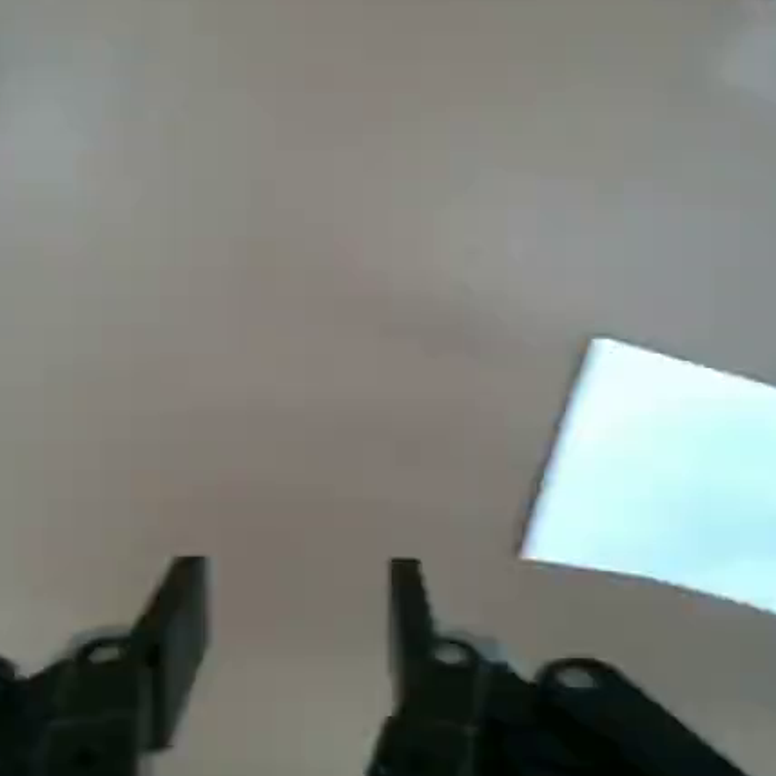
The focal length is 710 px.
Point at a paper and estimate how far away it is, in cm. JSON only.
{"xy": [702, 479], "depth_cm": 65.9}
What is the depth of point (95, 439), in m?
0.560
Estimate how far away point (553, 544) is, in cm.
64.7
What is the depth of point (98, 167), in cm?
52.1
